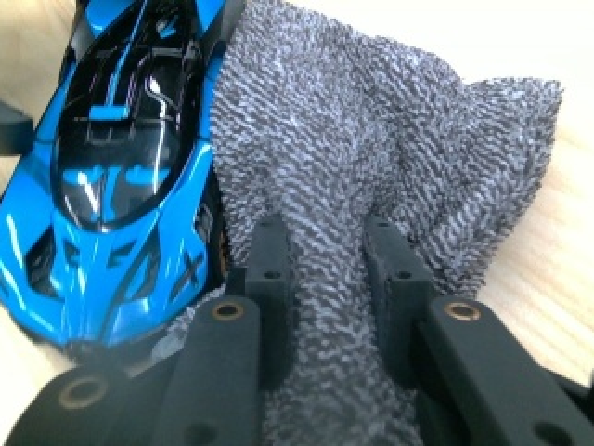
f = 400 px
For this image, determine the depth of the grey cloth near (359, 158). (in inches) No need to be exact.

About 4 inches.

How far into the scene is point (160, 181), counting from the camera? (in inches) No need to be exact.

The camera is 4 inches from point (160, 181).

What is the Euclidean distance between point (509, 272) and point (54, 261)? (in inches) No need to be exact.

Roughly 5 inches in a straight line.

